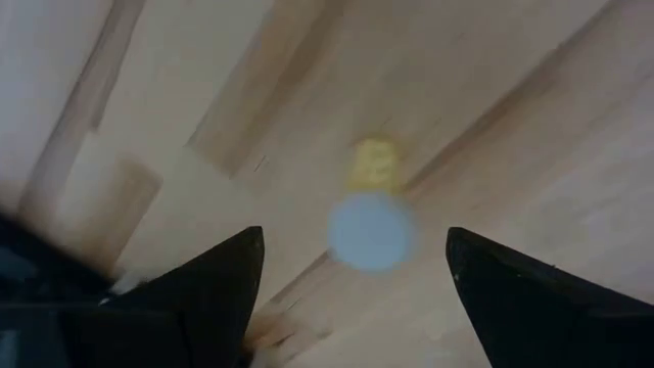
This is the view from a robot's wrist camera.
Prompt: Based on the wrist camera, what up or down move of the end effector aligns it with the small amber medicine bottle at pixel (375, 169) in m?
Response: up by 0.010 meters

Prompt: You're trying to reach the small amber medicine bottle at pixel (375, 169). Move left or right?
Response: right

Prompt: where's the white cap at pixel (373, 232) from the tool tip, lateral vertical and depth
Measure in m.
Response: right by 0.003 meters, then up by 0.008 meters, then back by 0.007 meters

